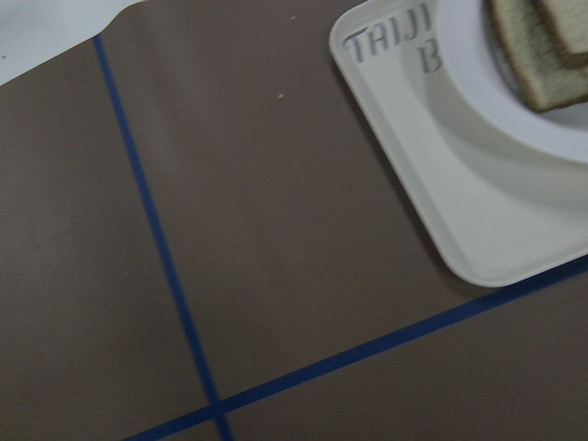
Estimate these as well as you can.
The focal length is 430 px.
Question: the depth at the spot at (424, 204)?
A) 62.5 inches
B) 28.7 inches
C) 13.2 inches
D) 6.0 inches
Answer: C

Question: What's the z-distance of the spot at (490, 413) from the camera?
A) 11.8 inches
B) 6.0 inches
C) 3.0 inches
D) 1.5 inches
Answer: A

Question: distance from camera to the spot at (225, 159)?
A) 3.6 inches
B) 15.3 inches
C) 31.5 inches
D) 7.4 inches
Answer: B

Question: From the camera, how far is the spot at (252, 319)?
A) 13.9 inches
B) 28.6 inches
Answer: A

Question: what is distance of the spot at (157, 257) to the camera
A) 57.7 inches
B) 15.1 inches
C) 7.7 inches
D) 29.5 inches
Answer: B

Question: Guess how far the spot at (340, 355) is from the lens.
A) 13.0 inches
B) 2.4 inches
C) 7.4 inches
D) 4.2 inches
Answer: A

